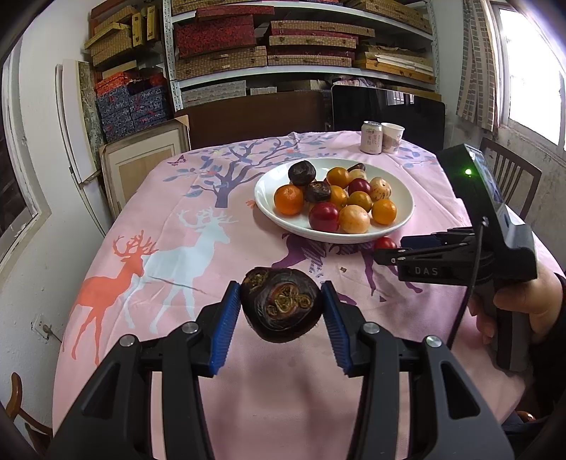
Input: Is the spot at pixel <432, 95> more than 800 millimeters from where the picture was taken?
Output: yes
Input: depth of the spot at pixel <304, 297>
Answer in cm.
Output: 10.9 centimeters
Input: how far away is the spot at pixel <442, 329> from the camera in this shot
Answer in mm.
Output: 160 millimeters
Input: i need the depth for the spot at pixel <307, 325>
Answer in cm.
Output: 10.4 centimeters
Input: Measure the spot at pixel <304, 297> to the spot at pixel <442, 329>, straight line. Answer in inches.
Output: 6.8 inches
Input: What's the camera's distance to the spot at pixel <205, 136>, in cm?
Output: 113.9 centimeters
